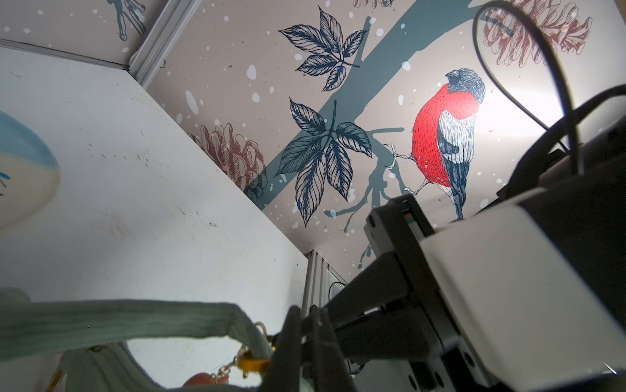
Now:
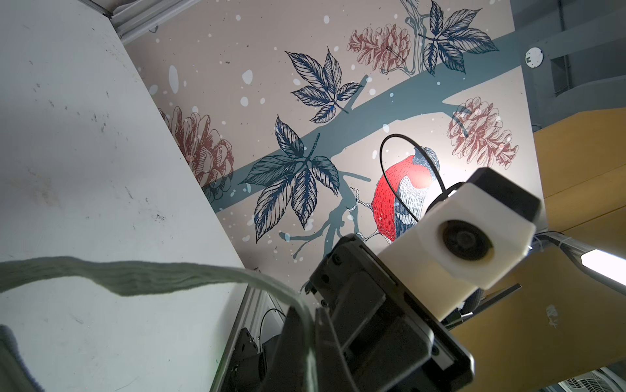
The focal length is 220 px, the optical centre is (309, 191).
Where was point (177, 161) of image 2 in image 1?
[215, 173]
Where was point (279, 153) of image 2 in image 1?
[302, 134]
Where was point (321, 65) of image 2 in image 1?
[317, 28]
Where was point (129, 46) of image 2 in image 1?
[150, 89]
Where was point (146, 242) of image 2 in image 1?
[206, 248]
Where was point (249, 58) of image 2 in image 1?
[248, 53]
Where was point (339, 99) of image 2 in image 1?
[346, 55]
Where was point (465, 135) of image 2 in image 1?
[508, 35]
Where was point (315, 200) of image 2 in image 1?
[350, 169]
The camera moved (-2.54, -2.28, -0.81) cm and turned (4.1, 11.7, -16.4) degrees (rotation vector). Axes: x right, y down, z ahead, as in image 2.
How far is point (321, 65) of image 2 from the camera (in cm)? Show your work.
Same point in image 1: (317, 28)
Lens distortion: small, but non-square pixels can throw off triangulation
Estimated depth ≈ 60.3 cm
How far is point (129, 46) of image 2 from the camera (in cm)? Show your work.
Same point in image 1: (150, 89)
Lens distortion: small, but non-square pixels can throw off triangulation
Estimated depth ≈ 59.0 cm
